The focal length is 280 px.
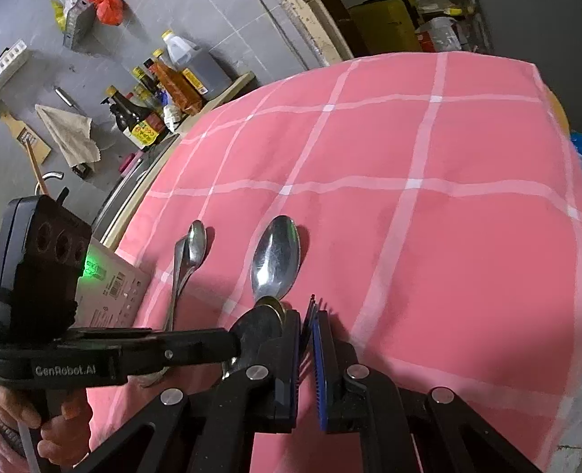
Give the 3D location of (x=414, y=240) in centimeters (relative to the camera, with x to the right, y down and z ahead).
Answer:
(6.3, 0.2, 13.1)

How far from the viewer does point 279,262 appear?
167mm

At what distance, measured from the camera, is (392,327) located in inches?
4.42

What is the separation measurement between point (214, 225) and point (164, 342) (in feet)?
0.462

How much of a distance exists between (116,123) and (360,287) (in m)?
0.994

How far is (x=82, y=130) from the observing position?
0.694 meters

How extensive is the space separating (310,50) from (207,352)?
62.7 cm

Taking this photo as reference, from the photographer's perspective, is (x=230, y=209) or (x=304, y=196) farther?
(x=230, y=209)

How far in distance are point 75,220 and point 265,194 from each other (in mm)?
162

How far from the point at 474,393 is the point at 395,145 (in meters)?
0.160

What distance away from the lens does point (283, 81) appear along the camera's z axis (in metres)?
0.345

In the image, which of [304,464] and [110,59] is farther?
[110,59]

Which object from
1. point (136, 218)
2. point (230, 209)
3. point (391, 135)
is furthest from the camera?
point (136, 218)

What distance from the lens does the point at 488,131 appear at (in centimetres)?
13.8

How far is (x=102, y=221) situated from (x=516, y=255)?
99.5cm

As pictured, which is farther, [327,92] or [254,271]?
[327,92]

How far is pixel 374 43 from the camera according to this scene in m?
1.112

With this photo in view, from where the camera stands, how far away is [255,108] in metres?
0.321

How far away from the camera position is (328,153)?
0.214 m

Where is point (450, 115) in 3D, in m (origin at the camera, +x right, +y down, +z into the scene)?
(0.116, -0.091, 0.164)

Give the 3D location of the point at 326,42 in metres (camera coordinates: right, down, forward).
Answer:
(0.073, -0.433, 0.496)

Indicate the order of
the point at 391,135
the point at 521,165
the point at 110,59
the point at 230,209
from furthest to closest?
the point at 110,59
the point at 230,209
the point at 391,135
the point at 521,165

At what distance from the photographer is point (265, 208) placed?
221 mm
